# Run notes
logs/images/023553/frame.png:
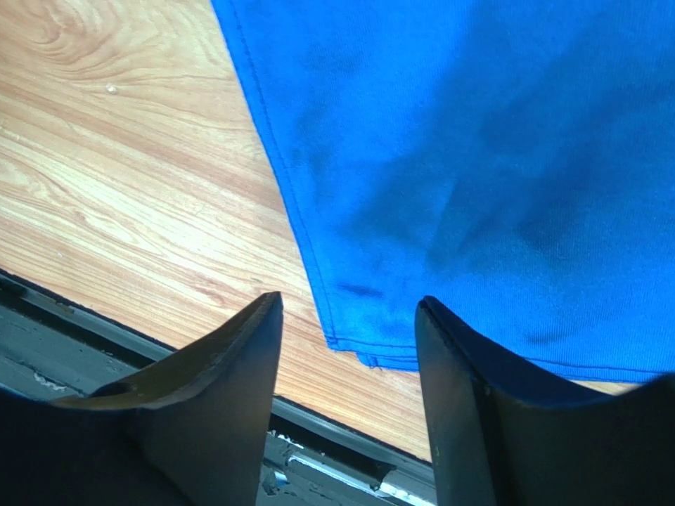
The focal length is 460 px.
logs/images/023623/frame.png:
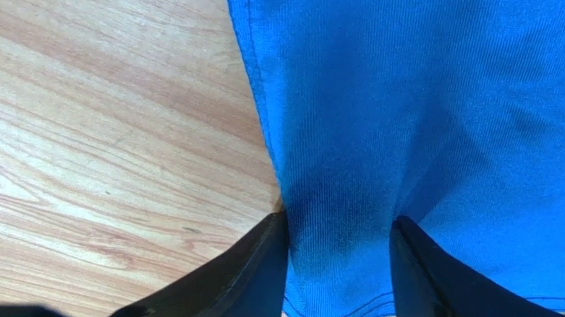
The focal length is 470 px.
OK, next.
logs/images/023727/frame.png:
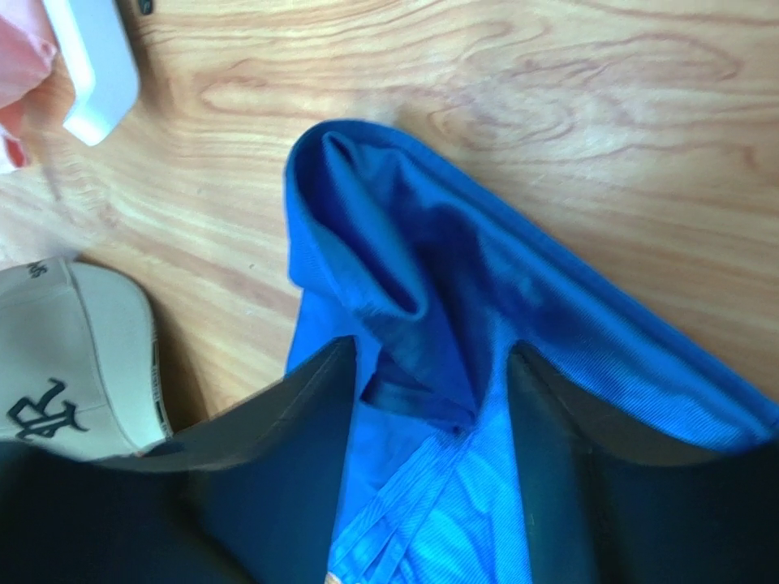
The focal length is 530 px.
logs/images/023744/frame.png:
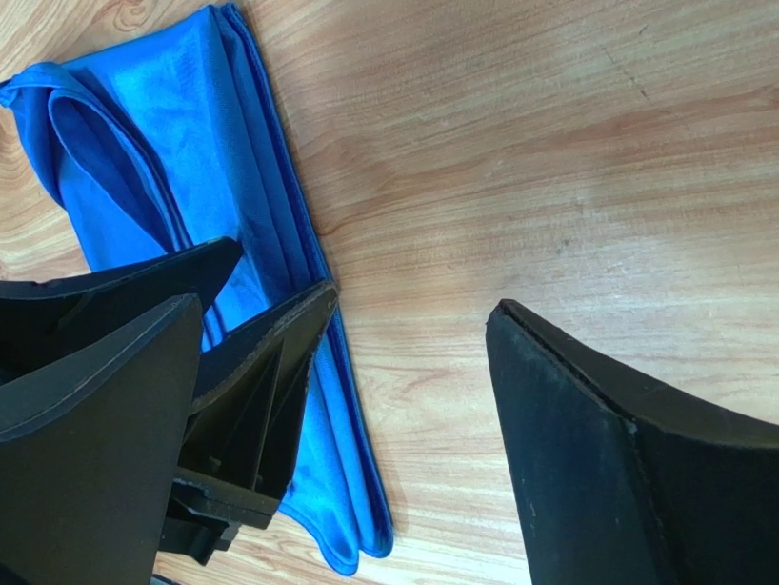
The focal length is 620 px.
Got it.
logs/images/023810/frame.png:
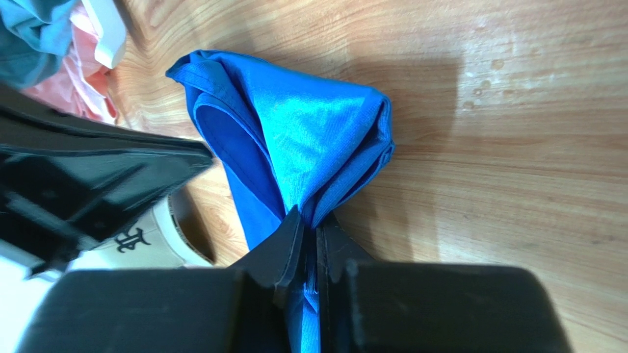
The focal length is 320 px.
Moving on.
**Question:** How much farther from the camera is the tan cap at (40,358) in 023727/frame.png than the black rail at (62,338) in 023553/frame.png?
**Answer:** 2.9 inches

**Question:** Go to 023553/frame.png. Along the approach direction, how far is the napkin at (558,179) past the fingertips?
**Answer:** roughly 0.5 inches

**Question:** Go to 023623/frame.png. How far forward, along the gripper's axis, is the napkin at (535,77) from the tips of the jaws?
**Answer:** roughly 0.6 inches

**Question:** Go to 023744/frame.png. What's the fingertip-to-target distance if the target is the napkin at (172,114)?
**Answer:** roughly 5.5 inches

